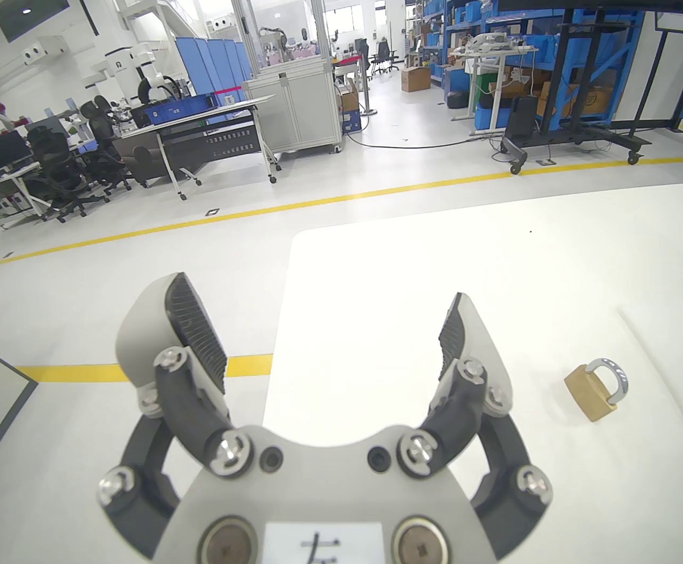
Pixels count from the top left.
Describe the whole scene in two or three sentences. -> A two-fingered gripper reaches over a white table with a brass-coloured padlock on its right side. Behind it is a bright workshop or lab with a pale floor marked by yellow lines. Desks, office chairs, a white cabinet and blue shelving stand in the background.
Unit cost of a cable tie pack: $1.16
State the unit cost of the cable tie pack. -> The cable tie pack has a unit cost of $1.16.
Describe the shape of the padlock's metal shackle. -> The shackle is curved like a letter U.
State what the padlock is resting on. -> The padlock is resting on the white table.
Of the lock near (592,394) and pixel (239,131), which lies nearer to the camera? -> the lock near (592,394)
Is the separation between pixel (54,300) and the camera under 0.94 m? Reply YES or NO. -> NO
